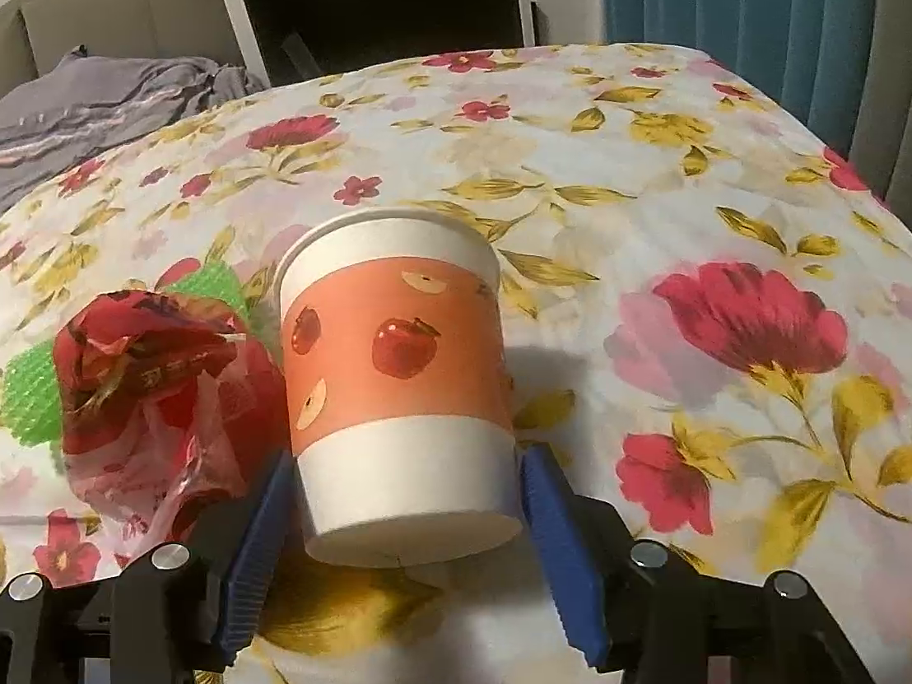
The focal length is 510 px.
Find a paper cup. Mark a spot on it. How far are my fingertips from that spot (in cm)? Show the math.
Where the fingertips would meet: at (410, 476), depth ≈ 12.9 cm
Paper cup: at (397, 381), depth ≈ 11.1 cm
Ahead = object depth - fingertip depth = 11.1 - 12.9 = -1.8 cm
Right of the fingertips ≈ -0.3 cm
Down from the fingertips ≈ -2.6 cm
Straight-line distance = sqrt(ahead^2 + right^2 + down^2) = sqrt((-1.8)^2 + (-0.3)^2 + (-2.6)^2) = 3.2 cm
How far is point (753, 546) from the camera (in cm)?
11.5
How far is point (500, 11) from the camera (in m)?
1.116
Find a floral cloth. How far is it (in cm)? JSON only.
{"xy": [744, 359], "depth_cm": 16.0}
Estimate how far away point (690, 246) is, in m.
0.206
